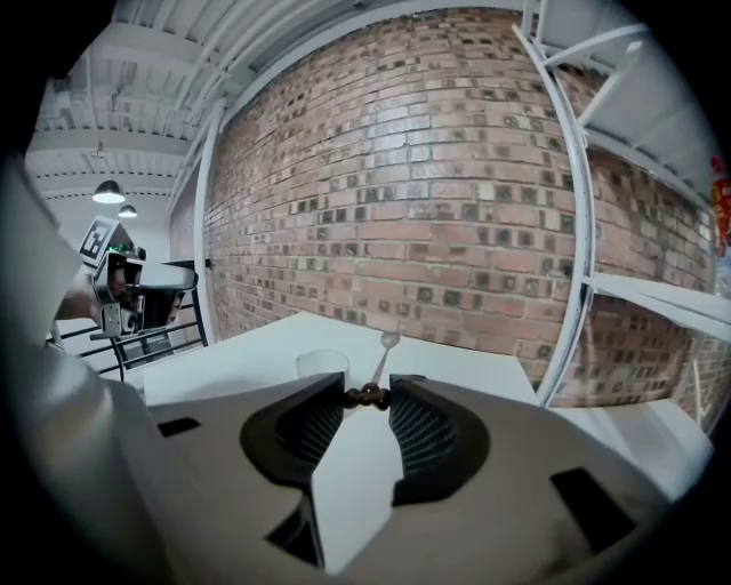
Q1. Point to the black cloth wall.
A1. I can't answer that: there isn't a black cloth wall in the photo.

